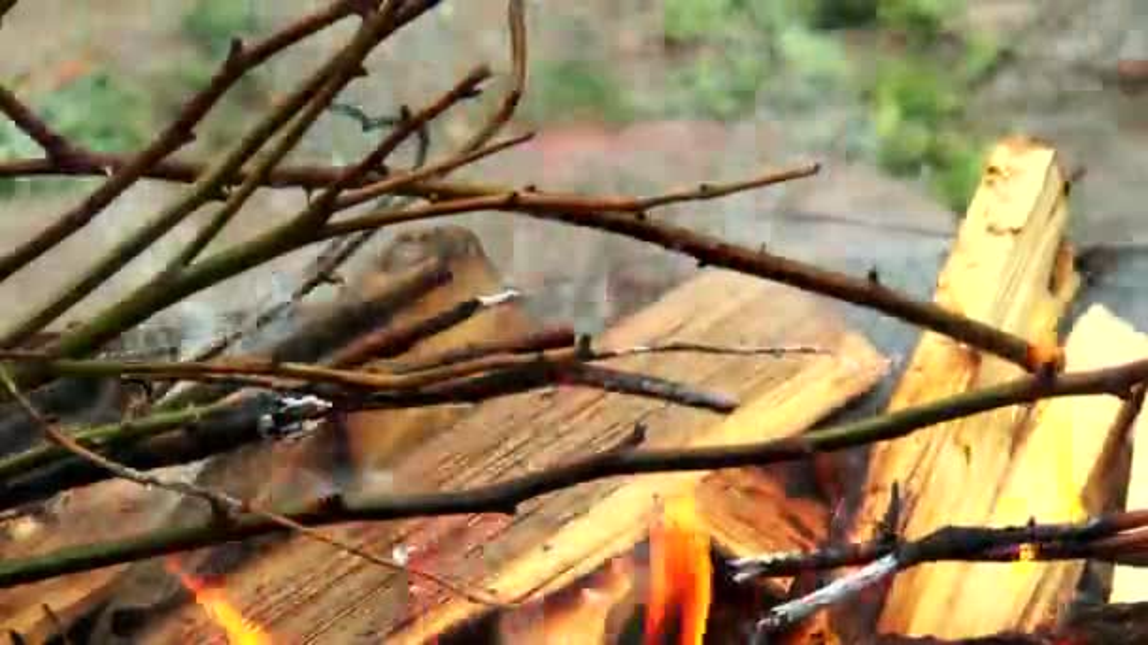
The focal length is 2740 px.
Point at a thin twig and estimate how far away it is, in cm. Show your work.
Location: (414, 330)
Edge pixels: (327, 363), (518, 293)
Span in pixels = √((518 − 327)² + (363 − 293)²) = 203 px
Physical span ≈ 8.6 cm
Depth = focal length × physical span / span in pixels = 2740 × 8.6 / 203 = 116.1 cm
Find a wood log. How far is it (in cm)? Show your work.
Location: (1009, 300)
Edge pixels: (888, 628), (1043, 146)
Span in pixels = √((1043 − 888)² + (628 − 146)²) = 506 px
Physical span ≈ 28.0 cm
Depth = focal length × physical span / span in pixels = 2740 × 28.0 / 506 = 151.6 cm
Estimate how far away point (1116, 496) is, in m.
1.45
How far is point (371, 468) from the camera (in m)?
1.46
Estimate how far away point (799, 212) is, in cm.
195.9
